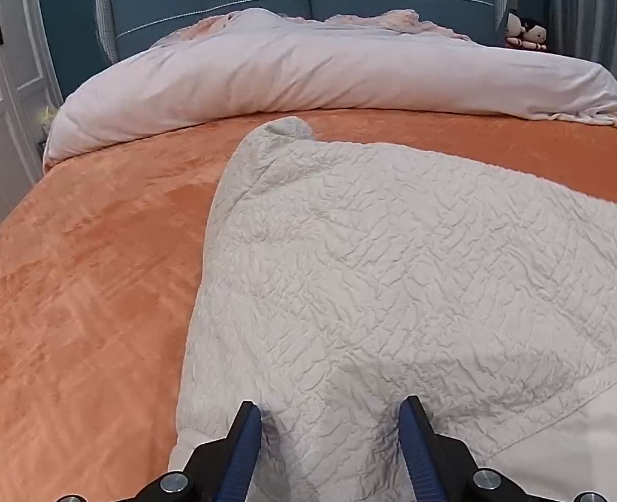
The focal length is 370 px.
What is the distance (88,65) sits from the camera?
59.51 inches

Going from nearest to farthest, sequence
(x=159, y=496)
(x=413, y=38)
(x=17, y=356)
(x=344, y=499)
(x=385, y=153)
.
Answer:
(x=159, y=496) < (x=344, y=499) < (x=385, y=153) < (x=17, y=356) < (x=413, y=38)

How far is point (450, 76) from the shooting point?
2.358ft

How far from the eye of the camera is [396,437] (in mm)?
105

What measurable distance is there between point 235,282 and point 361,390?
7.6 cm

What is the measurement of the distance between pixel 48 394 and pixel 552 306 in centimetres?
39.9

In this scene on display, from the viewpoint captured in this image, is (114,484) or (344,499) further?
(114,484)

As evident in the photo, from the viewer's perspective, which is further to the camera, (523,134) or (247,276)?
(523,134)

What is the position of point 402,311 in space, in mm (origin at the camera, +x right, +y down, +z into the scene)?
(35, 22, 132)

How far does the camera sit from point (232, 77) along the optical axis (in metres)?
0.771

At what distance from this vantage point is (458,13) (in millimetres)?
1325

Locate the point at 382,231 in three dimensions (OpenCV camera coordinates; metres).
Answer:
(0.032, -0.009, 0.157)

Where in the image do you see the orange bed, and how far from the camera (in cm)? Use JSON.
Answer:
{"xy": [48, 300], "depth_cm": 38.6}

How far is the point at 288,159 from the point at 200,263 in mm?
236

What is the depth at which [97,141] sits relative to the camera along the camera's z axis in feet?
2.754

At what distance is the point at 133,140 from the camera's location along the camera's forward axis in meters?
0.857

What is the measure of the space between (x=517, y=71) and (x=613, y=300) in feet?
2.760

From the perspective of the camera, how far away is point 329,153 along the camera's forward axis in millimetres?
196
